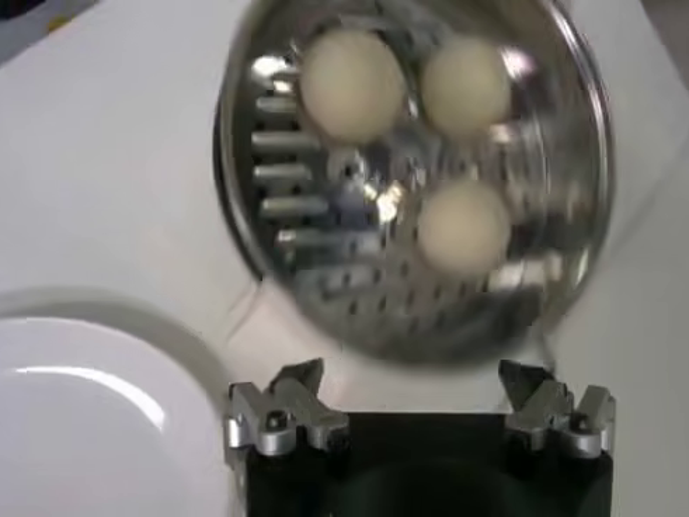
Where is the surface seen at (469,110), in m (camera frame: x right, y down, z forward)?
(0.099, -0.117, 0.355)

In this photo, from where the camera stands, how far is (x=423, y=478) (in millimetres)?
130

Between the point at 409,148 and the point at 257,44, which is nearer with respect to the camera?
the point at 257,44

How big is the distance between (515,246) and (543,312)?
0.07m

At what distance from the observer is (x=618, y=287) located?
603 mm

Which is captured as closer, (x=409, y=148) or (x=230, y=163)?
(x=230, y=163)

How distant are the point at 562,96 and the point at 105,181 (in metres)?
0.41

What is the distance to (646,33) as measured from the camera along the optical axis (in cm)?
64.9

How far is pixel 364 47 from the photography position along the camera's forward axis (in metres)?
0.32

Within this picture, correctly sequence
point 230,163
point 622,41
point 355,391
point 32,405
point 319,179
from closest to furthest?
point 230,163, point 319,179, point 32,405, point 355,391, point 622,41

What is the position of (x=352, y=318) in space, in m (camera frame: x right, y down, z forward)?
(0.007, 0.045, 0.347)

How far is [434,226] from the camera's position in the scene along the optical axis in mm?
353

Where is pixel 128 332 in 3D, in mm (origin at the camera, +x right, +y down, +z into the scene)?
(-195, 67, 439)

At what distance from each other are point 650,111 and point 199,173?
0.65m

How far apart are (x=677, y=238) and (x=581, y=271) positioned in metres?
0.44

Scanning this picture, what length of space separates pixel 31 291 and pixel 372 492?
40.2cm

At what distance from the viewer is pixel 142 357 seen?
430mm

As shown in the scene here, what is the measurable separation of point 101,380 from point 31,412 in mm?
57

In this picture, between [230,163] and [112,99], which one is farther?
[112,99]

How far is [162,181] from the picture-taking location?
0.45 meters

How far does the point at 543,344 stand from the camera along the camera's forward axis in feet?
1.88

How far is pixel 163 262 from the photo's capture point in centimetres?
45.0

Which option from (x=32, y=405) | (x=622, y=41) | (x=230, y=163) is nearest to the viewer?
(x=230, y=163)
